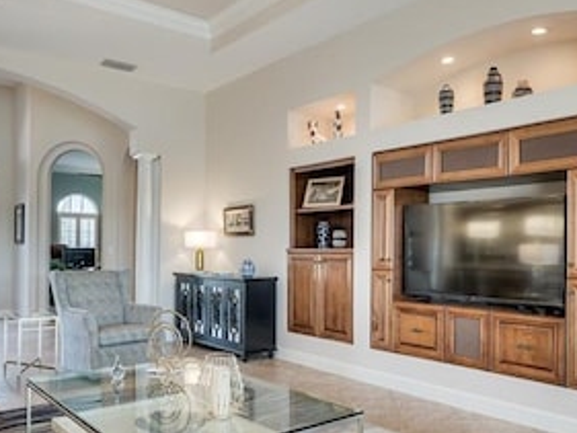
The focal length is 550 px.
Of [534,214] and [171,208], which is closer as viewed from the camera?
[534,214]

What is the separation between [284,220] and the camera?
5.81 meters

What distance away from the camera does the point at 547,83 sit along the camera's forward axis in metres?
4.25

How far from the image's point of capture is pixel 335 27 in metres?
5.12

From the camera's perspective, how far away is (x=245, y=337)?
554 centimetres

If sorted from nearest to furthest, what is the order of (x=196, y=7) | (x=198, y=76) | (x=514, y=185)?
(x=514, y=185)
(x=196, y=7)
(x=198, y=76)

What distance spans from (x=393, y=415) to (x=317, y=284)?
1.80m

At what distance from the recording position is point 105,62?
5.97 meters

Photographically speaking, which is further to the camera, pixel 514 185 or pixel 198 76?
pixel 198 76

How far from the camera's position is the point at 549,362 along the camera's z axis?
365 cm

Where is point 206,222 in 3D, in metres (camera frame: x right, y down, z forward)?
(-1.05, 0.10, 6.90)

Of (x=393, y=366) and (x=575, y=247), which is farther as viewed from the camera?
(x=393, y=366)

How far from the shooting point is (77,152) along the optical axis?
28.2 feet

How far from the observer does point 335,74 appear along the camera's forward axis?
5290 mm

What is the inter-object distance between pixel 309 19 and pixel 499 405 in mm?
3493

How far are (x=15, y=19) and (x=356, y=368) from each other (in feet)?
14.2

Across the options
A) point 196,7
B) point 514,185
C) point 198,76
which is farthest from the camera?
point 198,76

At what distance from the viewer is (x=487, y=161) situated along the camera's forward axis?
4.07 metres

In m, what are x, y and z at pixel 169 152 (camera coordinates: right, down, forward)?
(-1.46, -0.75, 6.66)

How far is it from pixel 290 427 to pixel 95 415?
35.2 inches

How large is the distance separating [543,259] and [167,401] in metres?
2.67

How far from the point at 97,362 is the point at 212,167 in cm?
316

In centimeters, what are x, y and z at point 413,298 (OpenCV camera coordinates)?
(106, 72, 468)
